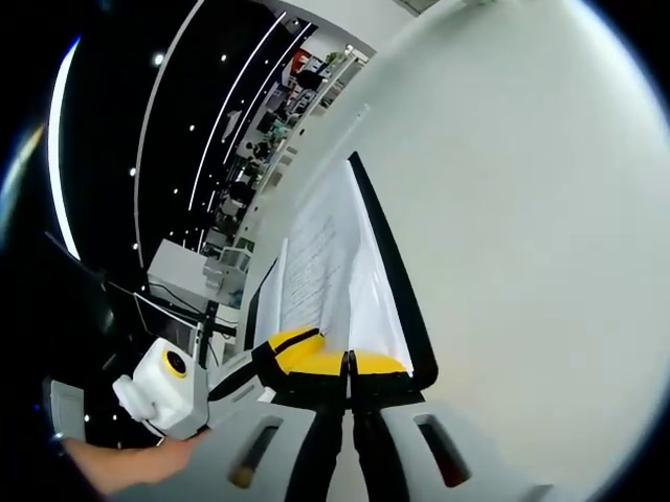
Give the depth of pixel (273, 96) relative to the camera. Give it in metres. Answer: 3.868 m
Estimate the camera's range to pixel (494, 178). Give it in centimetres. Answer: 11.0 cm
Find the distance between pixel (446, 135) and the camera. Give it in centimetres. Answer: 16.0 cm
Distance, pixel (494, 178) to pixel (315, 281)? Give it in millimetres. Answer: 201 mm
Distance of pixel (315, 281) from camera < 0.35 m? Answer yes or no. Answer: yes
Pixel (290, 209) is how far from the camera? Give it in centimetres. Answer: 55.7 cm
